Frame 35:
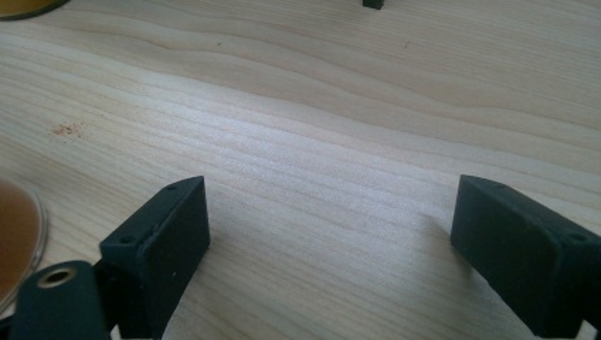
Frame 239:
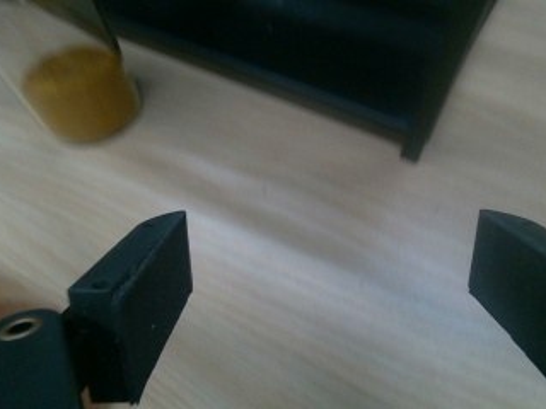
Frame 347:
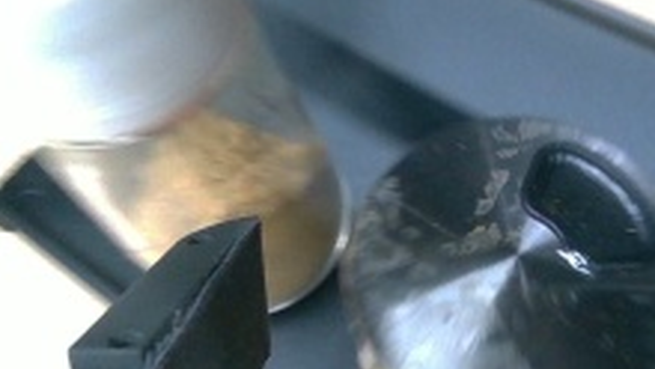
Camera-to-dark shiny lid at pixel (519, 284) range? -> About 13.6 cm.
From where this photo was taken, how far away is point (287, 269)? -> Approximately 22.9 cm.
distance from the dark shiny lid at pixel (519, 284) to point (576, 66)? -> About 18.2 cm apart.
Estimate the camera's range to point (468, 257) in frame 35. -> It's 6.2 cm away.
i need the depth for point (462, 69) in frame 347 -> 29.7 cm, roughly.
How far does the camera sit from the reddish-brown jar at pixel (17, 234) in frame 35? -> That's 7.4 cm.
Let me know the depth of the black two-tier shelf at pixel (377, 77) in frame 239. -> Looks like 24.1 cm.
